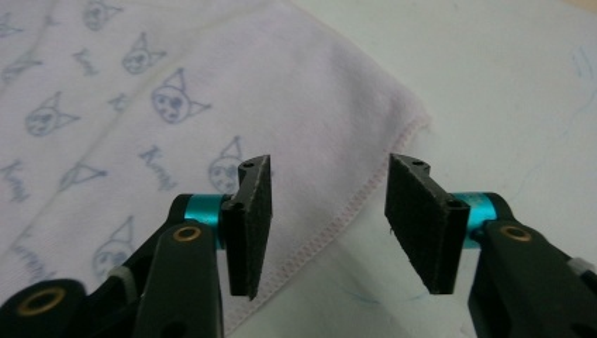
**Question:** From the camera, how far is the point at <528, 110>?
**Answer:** approximately 14.7cm

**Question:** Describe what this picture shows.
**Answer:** Two black gripper fingers with teal bands are above a pale cloth printed with small blue cartoon faces, which lies on a whitish surface.

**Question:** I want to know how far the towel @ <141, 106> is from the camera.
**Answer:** approximately 16.2cm

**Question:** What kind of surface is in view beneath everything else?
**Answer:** A plain whitish surface with faint marks

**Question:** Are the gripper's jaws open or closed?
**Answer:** The gripper is open, with a clear gap between its two jaws.

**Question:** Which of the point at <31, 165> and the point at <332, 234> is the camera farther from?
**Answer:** the point at <31, 165>

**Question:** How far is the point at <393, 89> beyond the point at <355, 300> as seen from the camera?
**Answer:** approximately 4.2cm

